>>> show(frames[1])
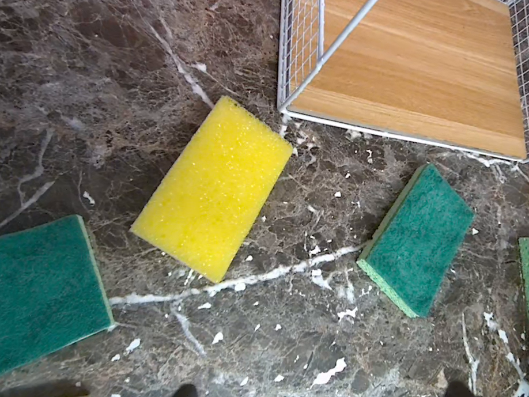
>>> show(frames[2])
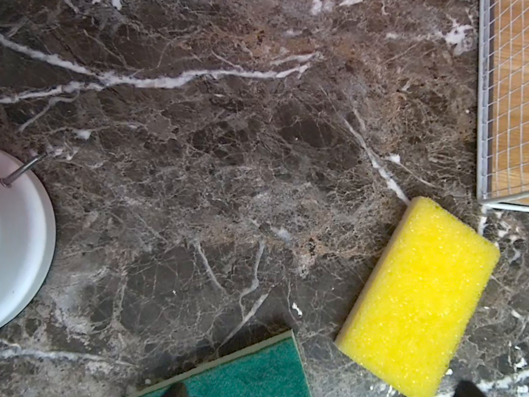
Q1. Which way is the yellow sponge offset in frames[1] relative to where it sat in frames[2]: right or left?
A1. left

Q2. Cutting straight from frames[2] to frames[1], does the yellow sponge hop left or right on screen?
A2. left

